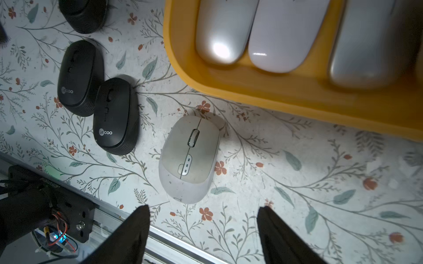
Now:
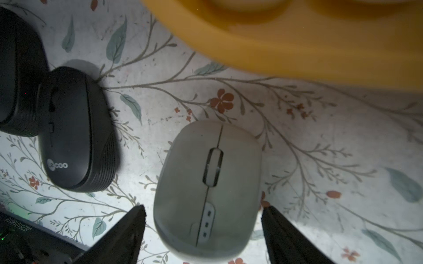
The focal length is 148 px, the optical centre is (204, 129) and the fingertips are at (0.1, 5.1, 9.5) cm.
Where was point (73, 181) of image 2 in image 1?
[112, 143]
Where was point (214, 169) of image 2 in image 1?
[193, 139]
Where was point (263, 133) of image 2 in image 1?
[224, 127]
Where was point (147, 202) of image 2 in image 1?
[152, 167]
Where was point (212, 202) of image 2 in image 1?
[191, 154]
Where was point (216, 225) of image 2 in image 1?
[192, 166]
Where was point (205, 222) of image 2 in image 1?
[186, 164]
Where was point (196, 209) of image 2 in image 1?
[182, 157]
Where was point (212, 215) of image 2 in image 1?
[190, 160]
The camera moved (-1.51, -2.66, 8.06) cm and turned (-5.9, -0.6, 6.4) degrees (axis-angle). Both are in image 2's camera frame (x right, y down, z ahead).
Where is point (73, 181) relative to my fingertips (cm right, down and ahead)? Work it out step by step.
Match in image 1: (112, 143)
Lens distortion: small
With the camera's turn undone = (112, 143) rotated by (5.9, 0.6, -6.4) degrees = (116, 138)
Disparity in x = 116 - 73 = 43 px
Pixels from centre = 116 - 204 = -88 px
Depth = (focal length * move right - pixels from centre * move ahead) / disparity = (148 * (-1.51) - (-88) * 8.06) / 43 = (-223.48 - (-709.28)) / 43 = 485.8 / 43 = 11.3 cm
Right of the camera ~ -10.1 cm
Down from the camera ~ 3.7 cm
From the fingertips = (right, down, depth) - fingertips = (-10.1, 3.7, 11.3) - (0.1, 5.1, 9.5) = (-10.2, -1.4, 1.8) cm
Would the fingertips close on that exact spot? no
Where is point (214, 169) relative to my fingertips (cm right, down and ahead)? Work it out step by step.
Match in image 1: (193, 139)
Lens distortion: small
With the camera's turn undone = (193, 139) rotated by (5.9, 0.6, -6.4) degrees = (195, 125)
Disparity in y = 125 - 169 = -44 px
Pixels from centre = 125 - 129 = -4 px
Depth = (focal length * move down - pixels from centre * move ahead) / disparity = (148 * (-2.66) - (-4) * 8.06) / (-44) = (-393.68 - (-32.24)) / (-44) = -361.44 / (-44) = 8.2 cm
Right of the camera = (x - centre x) * depth / focal length = (214 - 204) * 8.2 / 148 = 0.6 cm
Down from the camera = (y - centre y) * depth / focal length = (169 - 129) * 8.2 / 148 = 2.2 cm
From the fingertips = (right, down, depth) - fingertips = (0.6, 2.2, 8.2) - (0.1, 5.1, 9.5) = (0.5, -2.9, -1.3) cm
Would the fingertips close on that exact spot? no
